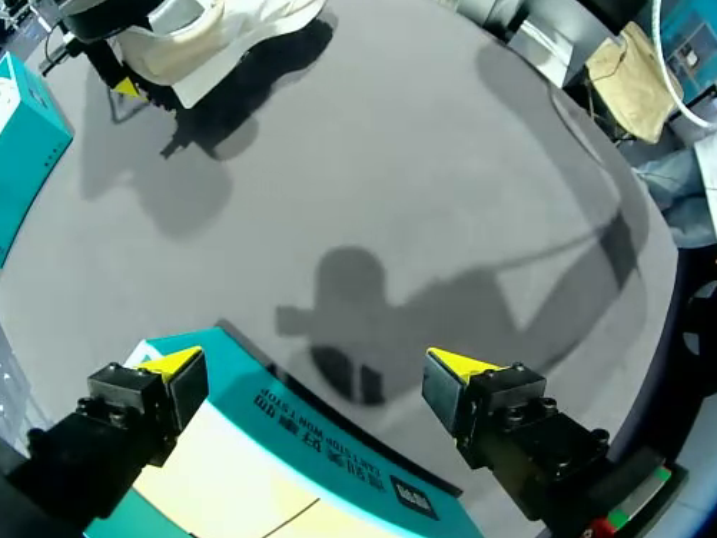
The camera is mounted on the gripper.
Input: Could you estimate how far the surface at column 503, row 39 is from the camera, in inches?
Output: 25.2 inches.
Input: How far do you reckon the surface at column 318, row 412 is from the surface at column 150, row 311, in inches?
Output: 8.6 inches.
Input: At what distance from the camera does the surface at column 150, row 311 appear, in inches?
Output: 11.3 inches.
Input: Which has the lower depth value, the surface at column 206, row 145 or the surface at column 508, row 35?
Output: The surface at column 206, row 145.
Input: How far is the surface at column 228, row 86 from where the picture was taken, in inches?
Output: 12.7 inches.
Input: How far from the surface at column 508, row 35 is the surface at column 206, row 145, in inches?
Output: 37.0 inches.
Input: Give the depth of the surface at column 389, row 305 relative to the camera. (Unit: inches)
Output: 12.3 inches.
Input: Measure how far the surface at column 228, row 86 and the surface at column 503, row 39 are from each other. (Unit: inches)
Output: 32.5 inches.
